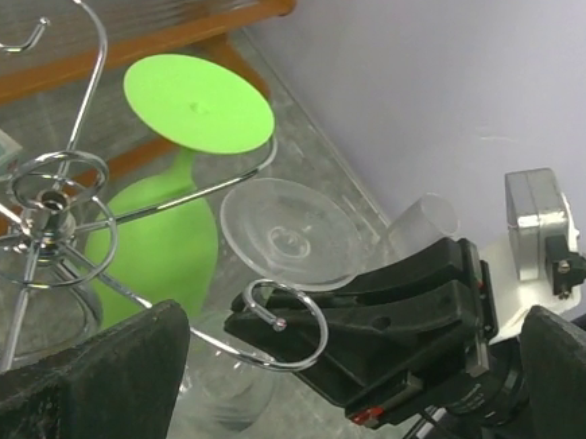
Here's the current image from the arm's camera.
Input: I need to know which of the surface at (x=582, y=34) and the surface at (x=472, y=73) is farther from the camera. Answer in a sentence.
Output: The more distant is the surface at (x=472, y=73).
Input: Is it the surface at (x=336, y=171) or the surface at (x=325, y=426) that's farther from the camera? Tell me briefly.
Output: Farther: the surface at (x=336, y=171)
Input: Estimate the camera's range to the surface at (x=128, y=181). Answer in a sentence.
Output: Its depth is about 683 millimeters.
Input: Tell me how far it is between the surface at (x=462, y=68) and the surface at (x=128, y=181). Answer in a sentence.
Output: My estimate is 463 millimeters.
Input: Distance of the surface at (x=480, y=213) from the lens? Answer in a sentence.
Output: The surface at (x=480, y=213) sits about 838 millimeters away.
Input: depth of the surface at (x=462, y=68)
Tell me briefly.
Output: Roughly 794 millimeters.
